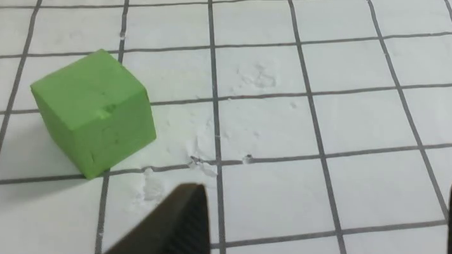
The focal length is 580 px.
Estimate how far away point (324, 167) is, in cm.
25.5
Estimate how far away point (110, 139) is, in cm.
23.7
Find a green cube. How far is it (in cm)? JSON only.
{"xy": [90, 94], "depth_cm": 23.1}
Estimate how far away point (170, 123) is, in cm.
26.9
